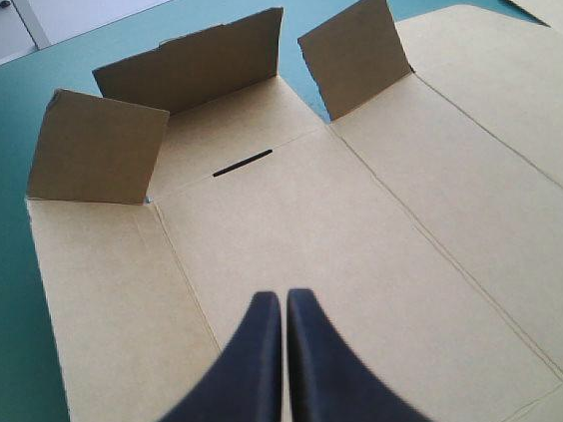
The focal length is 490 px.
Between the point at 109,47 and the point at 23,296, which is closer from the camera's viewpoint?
the point at 23,296

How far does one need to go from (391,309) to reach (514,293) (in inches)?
3.34

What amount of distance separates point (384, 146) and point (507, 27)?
233 millimetres

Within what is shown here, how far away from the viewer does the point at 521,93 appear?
1.566ft

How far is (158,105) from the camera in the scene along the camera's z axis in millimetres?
496

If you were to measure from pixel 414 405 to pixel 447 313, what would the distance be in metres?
0.068

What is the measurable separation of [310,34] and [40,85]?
34.1cm

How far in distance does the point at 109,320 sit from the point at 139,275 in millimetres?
51

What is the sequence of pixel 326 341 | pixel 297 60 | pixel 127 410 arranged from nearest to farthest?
pixel 326 341 < pixel 127 410 < pixel 297 60

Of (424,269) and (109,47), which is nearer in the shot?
(424,269)

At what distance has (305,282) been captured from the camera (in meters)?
0.371

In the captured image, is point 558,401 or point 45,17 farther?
point 45,17

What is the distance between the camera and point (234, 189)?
0.440m

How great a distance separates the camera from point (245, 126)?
0.495 metres

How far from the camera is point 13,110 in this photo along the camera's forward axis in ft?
1.825

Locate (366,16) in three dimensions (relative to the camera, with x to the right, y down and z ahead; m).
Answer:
(0.080, -0.183, 0.460)

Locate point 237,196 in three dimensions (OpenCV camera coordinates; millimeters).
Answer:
(-39, -13, 434)

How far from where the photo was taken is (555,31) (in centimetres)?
53.5

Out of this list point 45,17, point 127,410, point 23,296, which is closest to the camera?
point 127,410

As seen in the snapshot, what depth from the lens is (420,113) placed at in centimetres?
47.5

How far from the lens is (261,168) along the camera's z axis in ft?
1.487

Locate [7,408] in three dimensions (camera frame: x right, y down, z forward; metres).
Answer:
(-0.185, 0.133, 0.339)

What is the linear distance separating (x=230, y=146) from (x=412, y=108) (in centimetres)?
18.2
